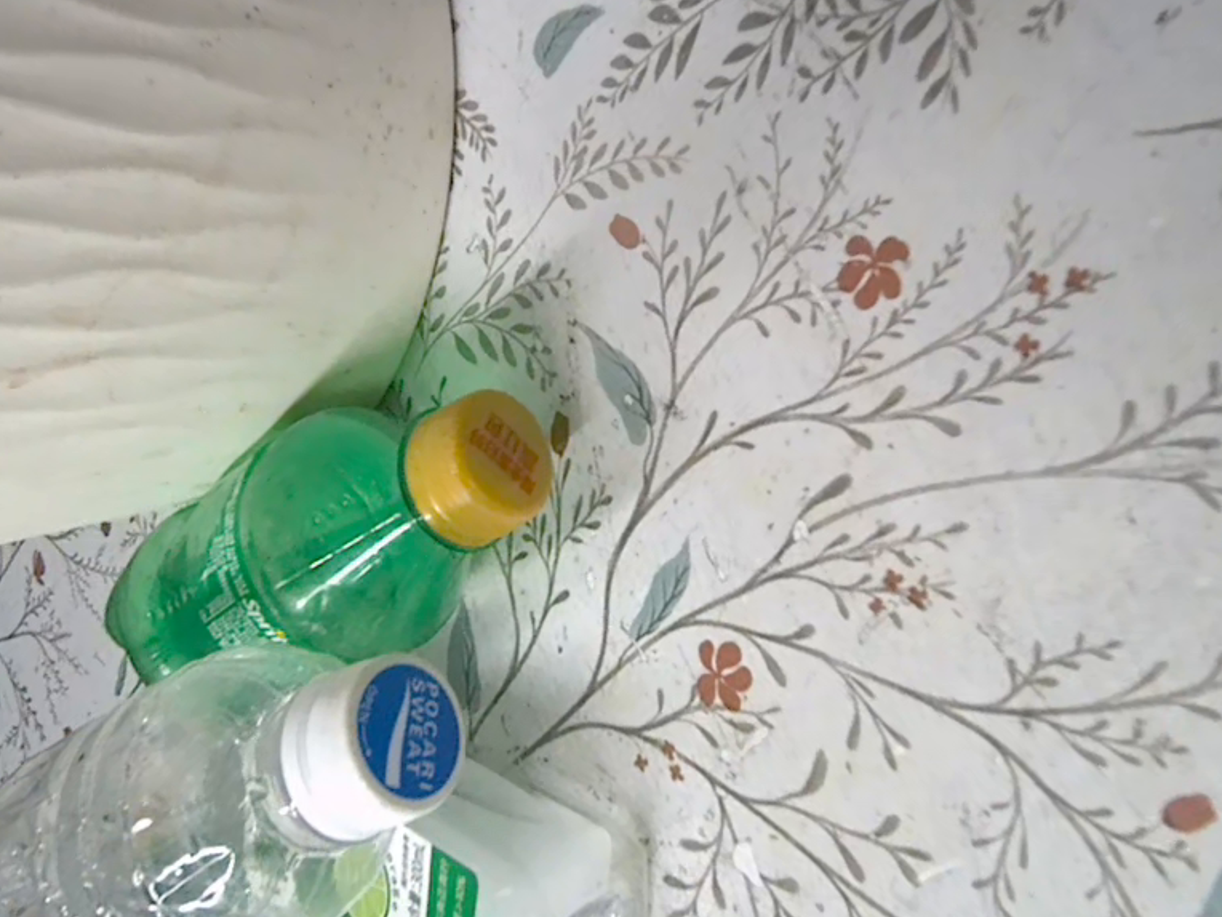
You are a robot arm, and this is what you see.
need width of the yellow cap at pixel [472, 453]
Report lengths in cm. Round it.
3 centimetres
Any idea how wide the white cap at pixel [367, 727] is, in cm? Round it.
4 centimetres
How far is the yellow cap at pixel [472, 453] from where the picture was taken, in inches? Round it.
9 inches
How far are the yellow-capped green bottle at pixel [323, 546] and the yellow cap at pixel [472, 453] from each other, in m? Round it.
0.05 metres
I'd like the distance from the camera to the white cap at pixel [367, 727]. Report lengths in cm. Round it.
20 centimetres
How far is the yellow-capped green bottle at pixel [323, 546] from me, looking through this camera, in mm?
251 millimetres
